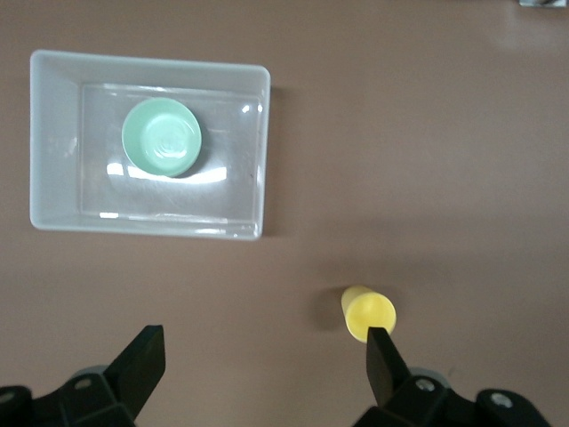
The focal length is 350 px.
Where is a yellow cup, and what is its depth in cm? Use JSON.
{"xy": [368, 309], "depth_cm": 52.6}
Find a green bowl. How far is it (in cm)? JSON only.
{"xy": [161, 129], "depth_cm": 56.4}
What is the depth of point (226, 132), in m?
0.571
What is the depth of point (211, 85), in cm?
54.1
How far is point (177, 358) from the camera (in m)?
0.597
